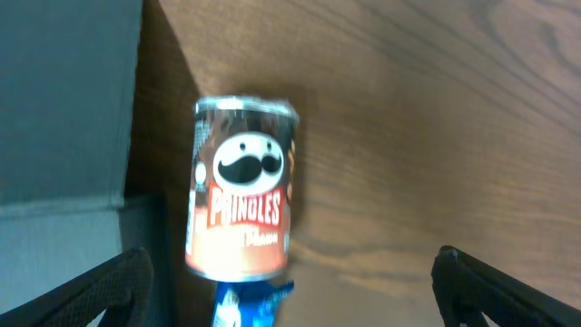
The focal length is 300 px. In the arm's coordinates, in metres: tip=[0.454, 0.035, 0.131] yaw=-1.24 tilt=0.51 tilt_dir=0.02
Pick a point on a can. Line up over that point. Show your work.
Can: at (241, 185)
Going straight down, the gripper lands at: (265, 230)
Offset right in the picture ≈ -0.014 m
Offset up in the picture ≈ 0.025 m
Picture right, in the arm's axes = (cos(yaw), sin(yaw)) = (cos(-1.24), sin(-1.24)) = (0.325, -0.946)
Picture up, in the arm's axes = (-sin(yaw), cos(yaw)) = (0.946, 0.325)
Move = offset right * picture right + offset up * picture up = -0.014 * (0.325, -0.946) + 0.025 * (0.946, 0.325) = (0.019, 0.021) m
New position = tip + move = (0.454, 0.035) + (0.019, 0.021) = (0.473, 0.056) m
Distance to move = sqrt(0.019^2 + 0.021^2) = 0.028 m
Lined up before the move (within 0.02 m)? 0.028 >= 0.02, so no
